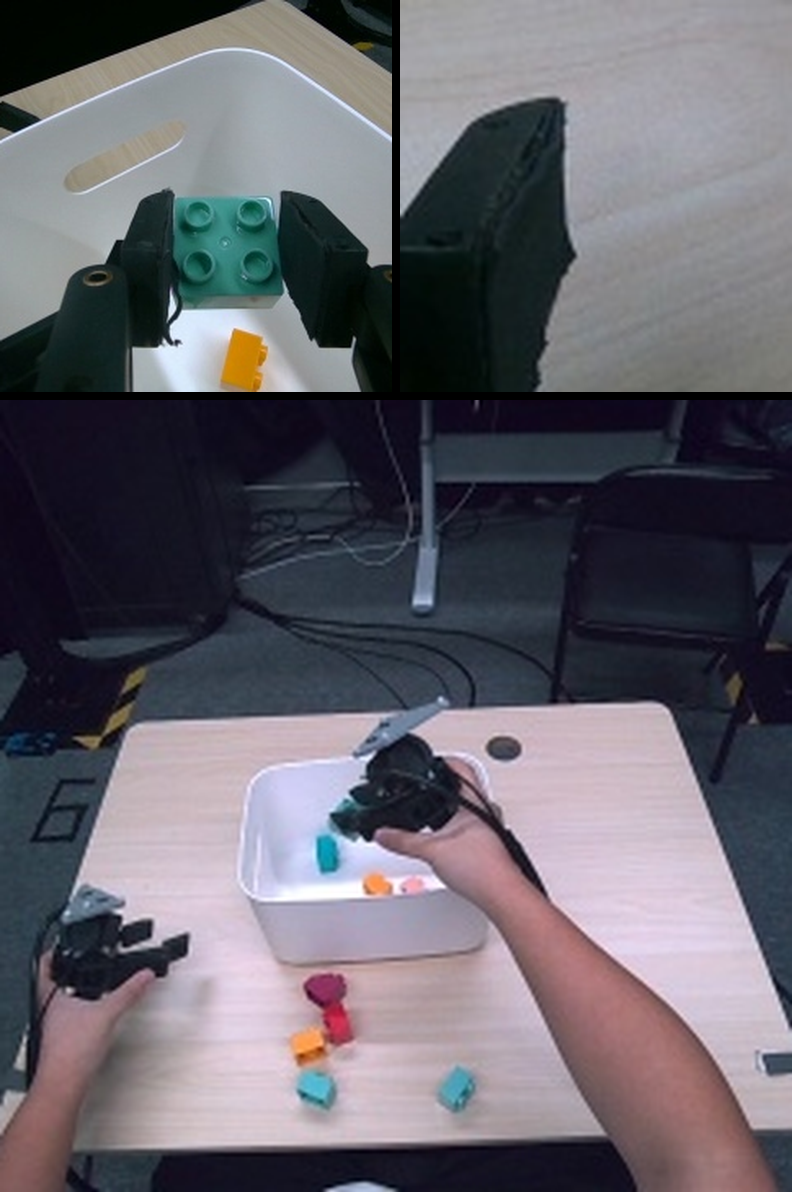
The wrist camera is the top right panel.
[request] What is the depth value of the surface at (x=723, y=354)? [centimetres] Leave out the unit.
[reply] 13.5
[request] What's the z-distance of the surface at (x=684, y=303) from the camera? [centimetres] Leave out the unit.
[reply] 13.8
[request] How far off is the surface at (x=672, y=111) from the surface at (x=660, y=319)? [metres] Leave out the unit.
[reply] 0.039
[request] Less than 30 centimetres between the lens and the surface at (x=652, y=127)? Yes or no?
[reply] Yes.
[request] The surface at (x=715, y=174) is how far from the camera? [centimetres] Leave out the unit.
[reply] 14.8
